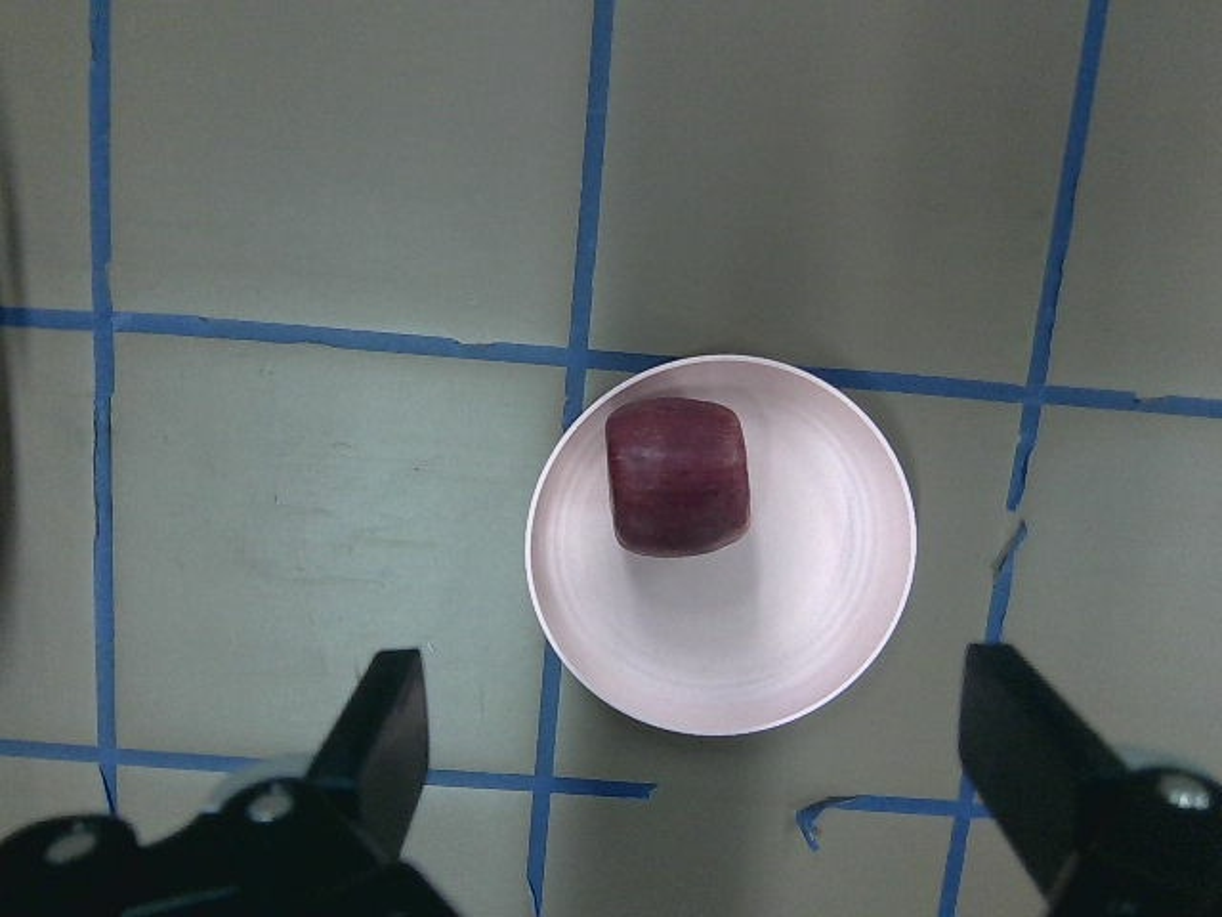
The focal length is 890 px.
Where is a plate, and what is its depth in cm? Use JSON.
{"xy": [732, 640], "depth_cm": 47.4}
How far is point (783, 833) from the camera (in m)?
0.502
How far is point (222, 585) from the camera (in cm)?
46.7
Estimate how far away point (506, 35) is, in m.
0.425
